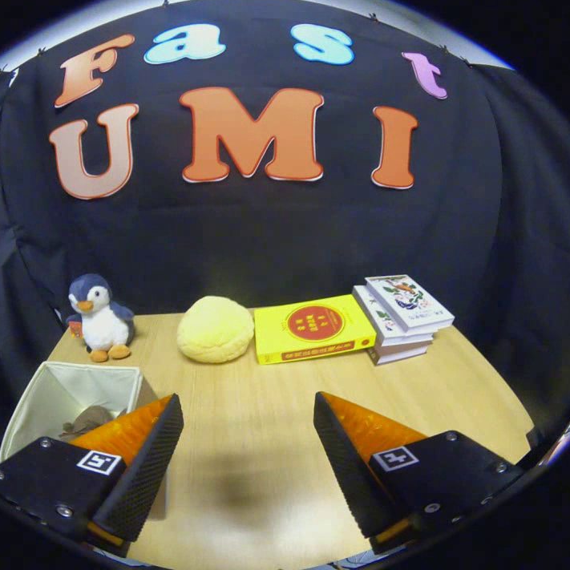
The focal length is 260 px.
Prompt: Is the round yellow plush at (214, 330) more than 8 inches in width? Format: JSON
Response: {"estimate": false}

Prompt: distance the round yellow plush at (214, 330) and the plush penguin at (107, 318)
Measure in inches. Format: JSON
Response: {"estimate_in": 10.2}

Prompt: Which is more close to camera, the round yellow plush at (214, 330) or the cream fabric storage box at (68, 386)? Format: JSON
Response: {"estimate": "cream fabric storage box"}

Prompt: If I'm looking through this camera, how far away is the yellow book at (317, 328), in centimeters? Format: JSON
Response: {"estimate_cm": 57.2}

